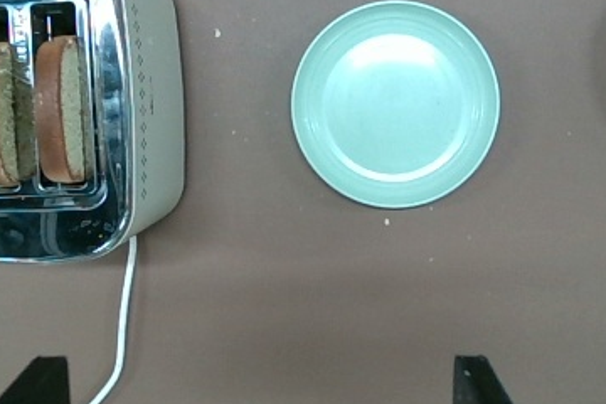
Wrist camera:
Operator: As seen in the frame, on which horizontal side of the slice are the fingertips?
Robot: Right.
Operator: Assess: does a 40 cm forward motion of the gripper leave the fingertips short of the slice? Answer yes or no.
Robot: No.
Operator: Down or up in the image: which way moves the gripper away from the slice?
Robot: Down.
